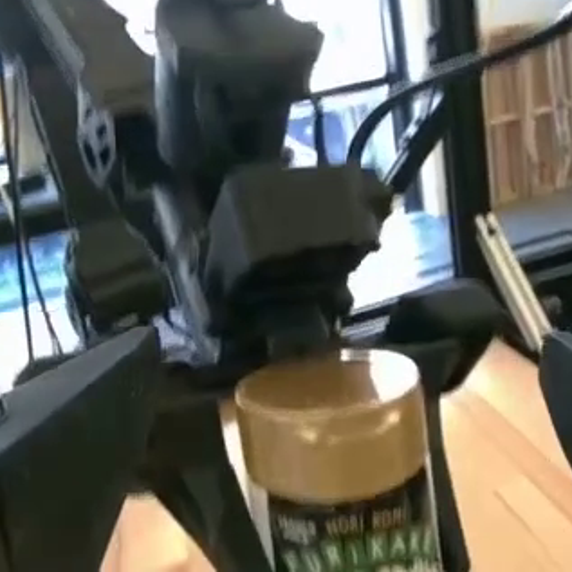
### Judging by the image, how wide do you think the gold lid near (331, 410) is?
52 mm

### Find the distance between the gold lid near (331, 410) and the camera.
155 mm

